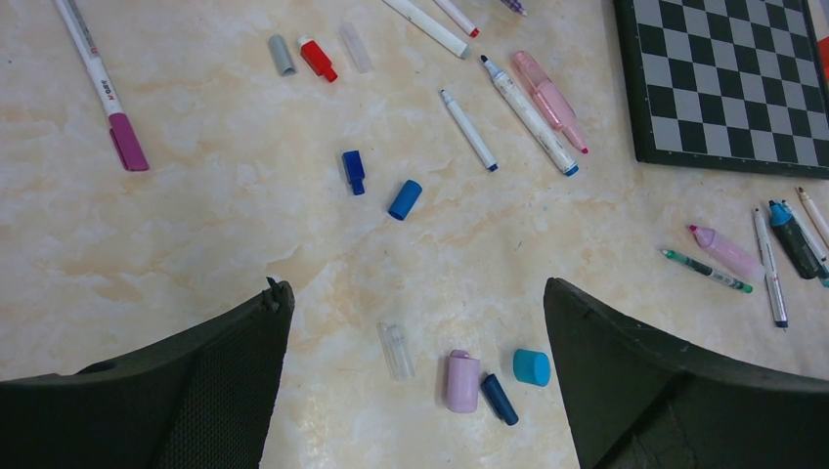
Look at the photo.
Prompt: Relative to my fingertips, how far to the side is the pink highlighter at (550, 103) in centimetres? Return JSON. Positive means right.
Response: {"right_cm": 12.2}

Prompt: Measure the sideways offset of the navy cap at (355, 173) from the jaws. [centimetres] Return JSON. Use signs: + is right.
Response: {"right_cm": -5.1}

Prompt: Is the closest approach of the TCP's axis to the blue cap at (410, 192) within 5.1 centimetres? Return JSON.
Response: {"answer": false}

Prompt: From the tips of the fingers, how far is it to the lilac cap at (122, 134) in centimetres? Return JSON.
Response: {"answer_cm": 25.7}

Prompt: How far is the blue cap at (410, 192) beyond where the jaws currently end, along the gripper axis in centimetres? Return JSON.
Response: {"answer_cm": 16.0}

